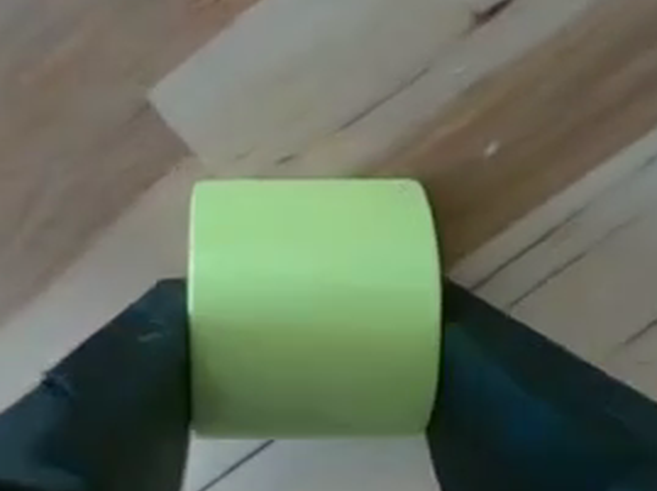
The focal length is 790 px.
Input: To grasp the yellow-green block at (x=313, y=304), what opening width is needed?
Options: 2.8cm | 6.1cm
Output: 2.8cm
